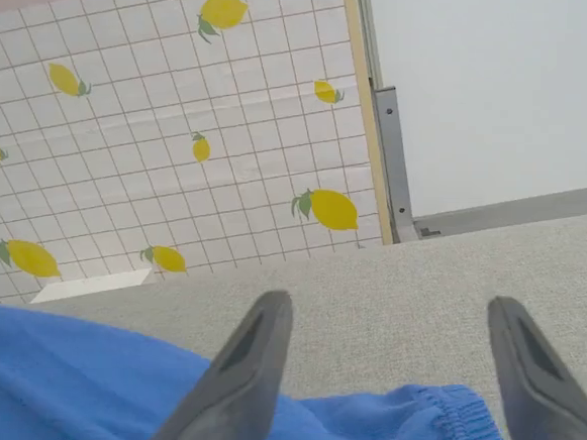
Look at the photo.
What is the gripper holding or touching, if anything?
Nothing that can be clearly seen

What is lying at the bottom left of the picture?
Blue fabric

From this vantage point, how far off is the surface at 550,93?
94.7 cm or so.

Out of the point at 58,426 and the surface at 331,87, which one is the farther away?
The more distant is the surface at 331,87.

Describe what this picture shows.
A gripper's two dark, blurry fingers are over a grey speckled surface with blue fabric on it, in front of a white grid-patterned panel decorated with yellow lemons and a plain white area to its right.

